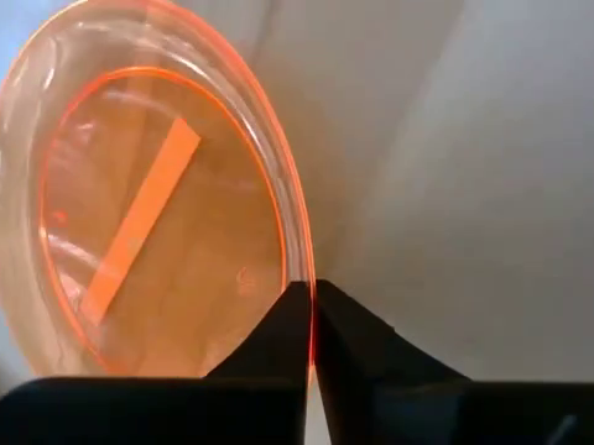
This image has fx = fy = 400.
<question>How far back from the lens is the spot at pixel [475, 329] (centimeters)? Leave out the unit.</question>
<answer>10.1</answer>
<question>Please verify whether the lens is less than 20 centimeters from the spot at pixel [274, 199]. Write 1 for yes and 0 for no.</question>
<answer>1</answer>
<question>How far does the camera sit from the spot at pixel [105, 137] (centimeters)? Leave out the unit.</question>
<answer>14.3</answer>
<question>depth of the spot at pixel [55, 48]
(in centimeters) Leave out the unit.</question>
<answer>14.6</answer>
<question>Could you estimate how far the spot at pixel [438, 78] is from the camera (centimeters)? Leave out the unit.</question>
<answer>9.6</answer>
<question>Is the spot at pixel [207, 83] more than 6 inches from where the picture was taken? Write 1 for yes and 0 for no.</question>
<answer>0</answer>
